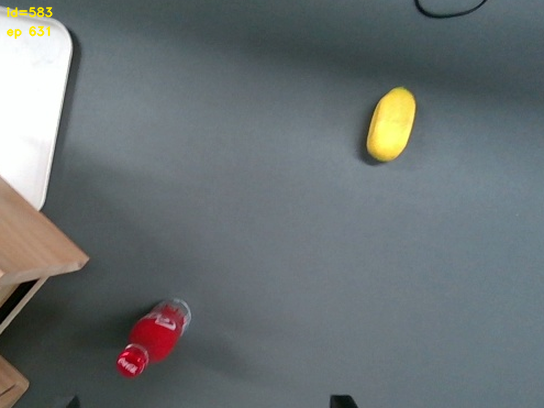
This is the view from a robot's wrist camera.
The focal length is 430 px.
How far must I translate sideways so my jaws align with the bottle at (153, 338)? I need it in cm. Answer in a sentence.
The TCP must translate sideways to align with the bottle at (153, 338), by 7.3 cm to the left.
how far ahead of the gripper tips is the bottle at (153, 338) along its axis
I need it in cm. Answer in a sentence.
In the pointing direction, the distance still to close between the jaws and the bottle at (153, 338) is 30.5 cm.
